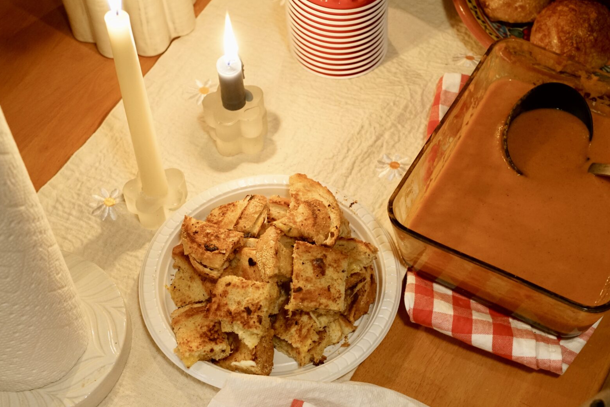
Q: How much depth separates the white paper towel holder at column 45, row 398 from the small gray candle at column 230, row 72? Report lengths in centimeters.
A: 11.3
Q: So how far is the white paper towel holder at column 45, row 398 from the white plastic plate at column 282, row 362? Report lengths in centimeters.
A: 19.8
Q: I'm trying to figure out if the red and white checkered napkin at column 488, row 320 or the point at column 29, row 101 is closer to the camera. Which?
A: red and white checkered napkin at column 488, row 320
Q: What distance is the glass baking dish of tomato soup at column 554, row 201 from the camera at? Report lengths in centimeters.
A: 80.8
